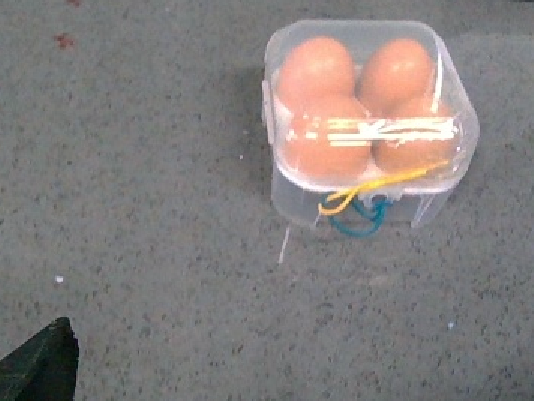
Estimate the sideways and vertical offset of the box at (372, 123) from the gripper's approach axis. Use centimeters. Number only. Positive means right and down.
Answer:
[4.0, 3.1]
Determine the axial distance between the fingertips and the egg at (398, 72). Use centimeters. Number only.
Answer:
21.9
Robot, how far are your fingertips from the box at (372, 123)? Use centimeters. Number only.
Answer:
18.8
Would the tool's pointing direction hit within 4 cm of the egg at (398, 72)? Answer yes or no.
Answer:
no
